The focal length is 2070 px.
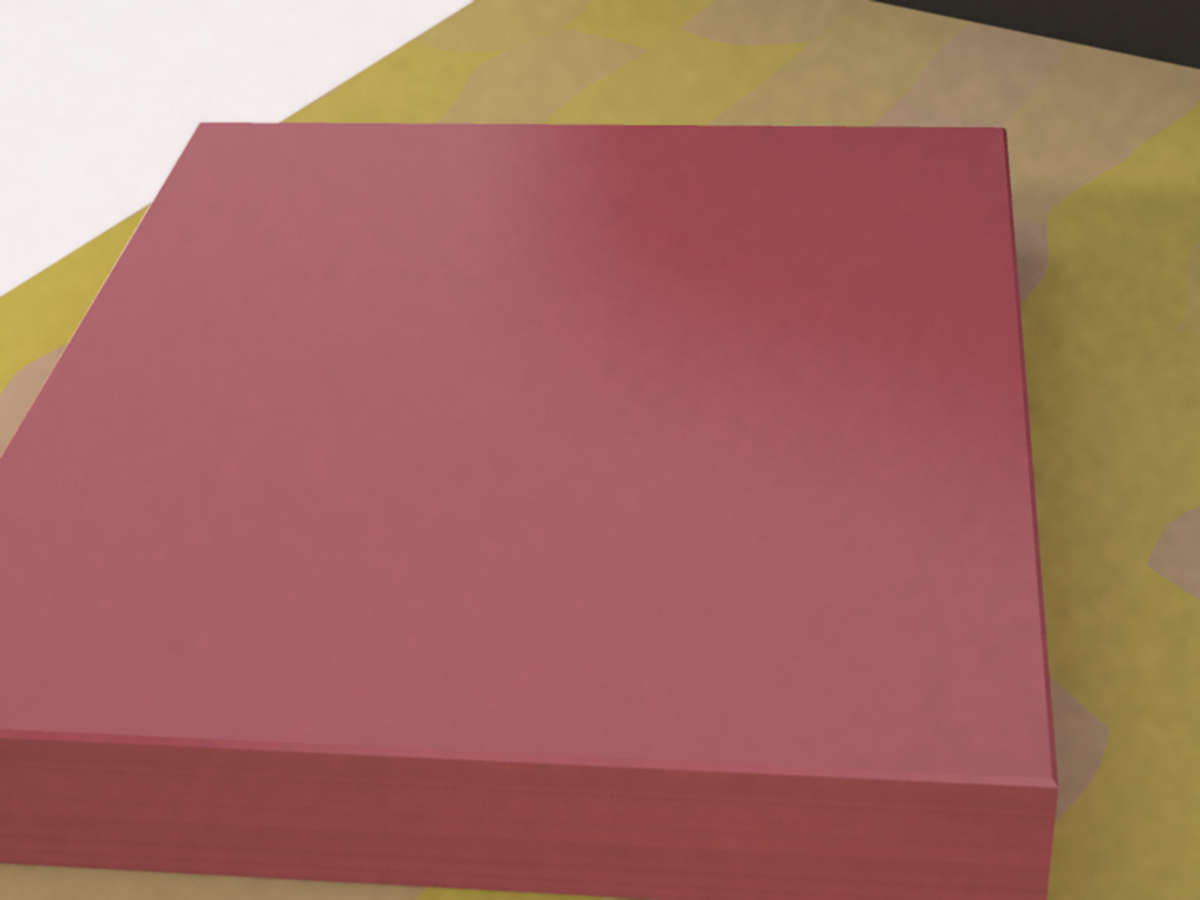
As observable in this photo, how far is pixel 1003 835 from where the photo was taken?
0.260 m

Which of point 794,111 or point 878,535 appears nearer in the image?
point 878,535

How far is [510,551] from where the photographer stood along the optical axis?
296 mm

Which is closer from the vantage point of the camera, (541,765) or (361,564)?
(541,765)

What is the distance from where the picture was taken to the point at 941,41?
48.3cm

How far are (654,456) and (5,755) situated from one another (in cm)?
10.3

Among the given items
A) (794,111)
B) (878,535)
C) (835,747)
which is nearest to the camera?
(835,747)

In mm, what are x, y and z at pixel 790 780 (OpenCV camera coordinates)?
(24, 41, 259)

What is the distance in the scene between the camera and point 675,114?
46.1 cm

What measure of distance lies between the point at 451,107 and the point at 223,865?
23.2 cm

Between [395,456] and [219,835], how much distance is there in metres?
0.067

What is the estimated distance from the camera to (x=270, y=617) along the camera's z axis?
28.8 cm

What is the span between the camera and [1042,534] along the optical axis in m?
0.334

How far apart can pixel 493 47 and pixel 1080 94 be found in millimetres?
138

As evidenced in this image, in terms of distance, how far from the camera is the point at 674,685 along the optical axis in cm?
27.2

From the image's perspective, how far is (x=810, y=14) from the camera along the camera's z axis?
499 mm

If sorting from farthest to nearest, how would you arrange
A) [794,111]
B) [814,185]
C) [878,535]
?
[794,111], [814,185], [878,535]

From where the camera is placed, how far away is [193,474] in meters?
0.316

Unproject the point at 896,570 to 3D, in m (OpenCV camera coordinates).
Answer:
(0.041, 0.017, 0.288)

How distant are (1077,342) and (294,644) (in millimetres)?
167

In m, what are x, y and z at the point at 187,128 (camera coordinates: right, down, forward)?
(-0.487, -0.379, 2.442)

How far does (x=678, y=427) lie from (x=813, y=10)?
0.213m
